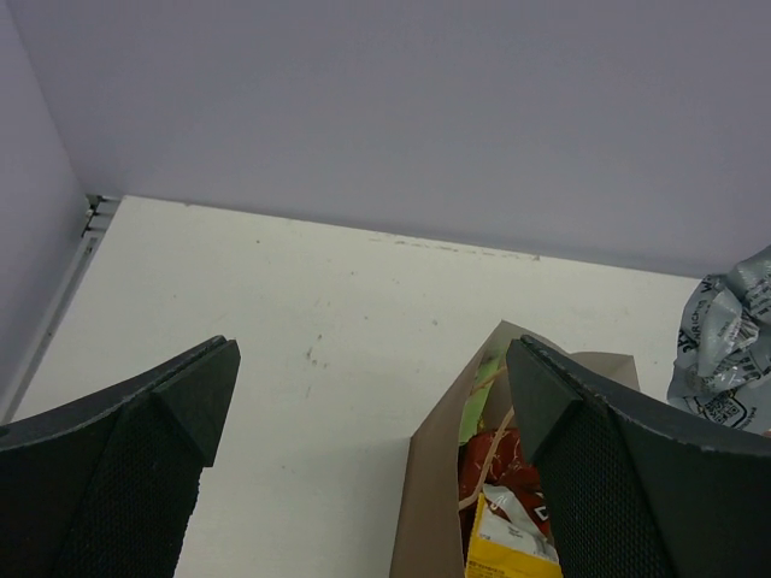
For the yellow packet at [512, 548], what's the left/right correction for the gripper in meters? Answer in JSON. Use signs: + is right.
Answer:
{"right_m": 0.091}
